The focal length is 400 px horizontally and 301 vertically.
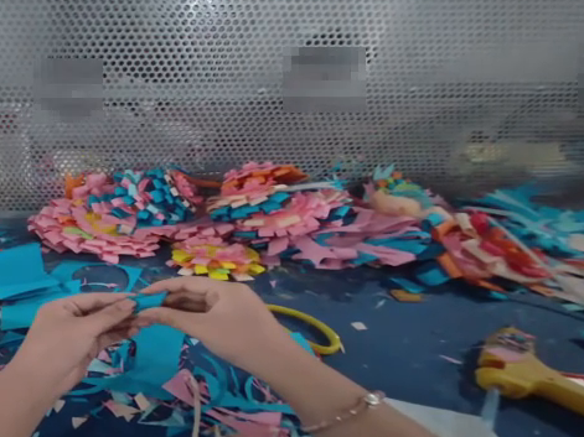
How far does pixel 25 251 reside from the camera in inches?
15.56

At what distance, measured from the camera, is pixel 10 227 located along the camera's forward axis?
51.5cm

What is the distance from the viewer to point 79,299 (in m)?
0.275

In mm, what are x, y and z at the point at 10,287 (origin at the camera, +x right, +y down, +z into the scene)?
(-284, 97, 365)

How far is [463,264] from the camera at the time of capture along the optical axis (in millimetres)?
621

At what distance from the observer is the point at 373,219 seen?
66.1cm

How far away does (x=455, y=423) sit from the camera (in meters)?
0.383

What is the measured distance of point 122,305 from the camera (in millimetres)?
286

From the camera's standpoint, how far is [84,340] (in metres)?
0.246

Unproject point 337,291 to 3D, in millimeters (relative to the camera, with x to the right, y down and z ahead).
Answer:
(50, 115, 555)

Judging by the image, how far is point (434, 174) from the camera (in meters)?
0.970

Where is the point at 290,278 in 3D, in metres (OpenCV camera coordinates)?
(0.001, 0.098, 0.556)
